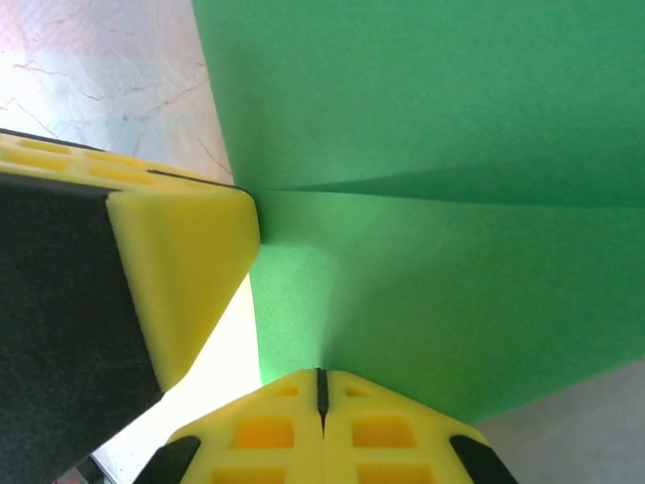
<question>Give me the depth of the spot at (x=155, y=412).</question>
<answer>17.3 cm</answer>
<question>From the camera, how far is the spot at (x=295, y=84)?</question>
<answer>7.4 cm</answer>
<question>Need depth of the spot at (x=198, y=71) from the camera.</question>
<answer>9.0 cm</answer>
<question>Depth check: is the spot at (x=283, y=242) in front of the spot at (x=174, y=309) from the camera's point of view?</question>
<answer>no</answer>
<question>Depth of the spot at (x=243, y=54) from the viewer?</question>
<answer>8.0 cm</answer>
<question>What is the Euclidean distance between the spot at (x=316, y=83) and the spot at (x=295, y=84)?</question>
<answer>0.5 cm</answer>
